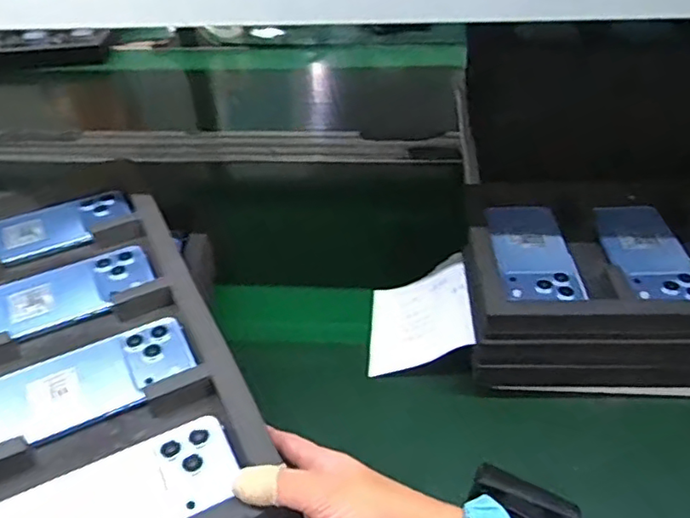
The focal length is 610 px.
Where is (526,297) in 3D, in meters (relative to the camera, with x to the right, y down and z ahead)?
(0.164, 0.035, 0.554)

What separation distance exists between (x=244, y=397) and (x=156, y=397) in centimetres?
6.8

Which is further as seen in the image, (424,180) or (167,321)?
(424,180)

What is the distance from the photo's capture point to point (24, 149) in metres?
1.096

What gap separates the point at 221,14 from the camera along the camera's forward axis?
1.704ft

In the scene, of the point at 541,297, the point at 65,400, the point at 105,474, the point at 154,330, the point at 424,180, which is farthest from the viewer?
the point at 424,180

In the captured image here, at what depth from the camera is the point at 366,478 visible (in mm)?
380

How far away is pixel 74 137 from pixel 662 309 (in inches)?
38.17

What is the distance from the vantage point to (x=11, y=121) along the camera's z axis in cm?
205.3

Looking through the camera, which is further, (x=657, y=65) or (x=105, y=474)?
(x=657, y=65)

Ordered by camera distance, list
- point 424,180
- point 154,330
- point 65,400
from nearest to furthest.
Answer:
1. point 65,400
2. point 154,330
3. point 424,180

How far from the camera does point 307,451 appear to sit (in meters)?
0.421

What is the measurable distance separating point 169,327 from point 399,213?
508 millimetres

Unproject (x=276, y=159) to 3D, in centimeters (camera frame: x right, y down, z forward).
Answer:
(-11.1, -15.9, 100.3)

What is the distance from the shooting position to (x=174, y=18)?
0.523m

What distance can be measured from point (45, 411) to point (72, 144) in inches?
30.20

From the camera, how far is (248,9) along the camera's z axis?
51.3 cm

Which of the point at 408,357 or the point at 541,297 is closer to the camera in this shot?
the point at 541,297

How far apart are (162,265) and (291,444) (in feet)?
0.684

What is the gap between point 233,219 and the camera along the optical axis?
3.470 feet

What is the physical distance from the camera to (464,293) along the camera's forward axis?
635 millimetres

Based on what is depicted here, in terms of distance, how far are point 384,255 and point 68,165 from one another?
57.6 cm

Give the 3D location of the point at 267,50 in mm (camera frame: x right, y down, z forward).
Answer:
(-158, -423, 1284)
